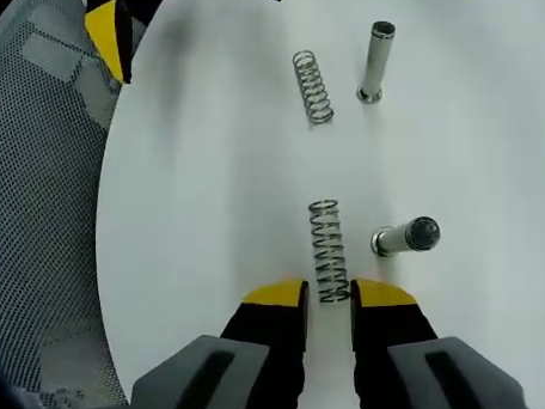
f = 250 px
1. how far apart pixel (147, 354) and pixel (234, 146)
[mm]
154 millimeters
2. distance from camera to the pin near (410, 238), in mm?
70 millimeters
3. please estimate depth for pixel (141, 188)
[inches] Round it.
6 inches
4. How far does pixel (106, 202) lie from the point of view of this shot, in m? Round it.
0.17 meters
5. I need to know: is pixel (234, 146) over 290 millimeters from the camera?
no
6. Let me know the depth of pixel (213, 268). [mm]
139 millimeters
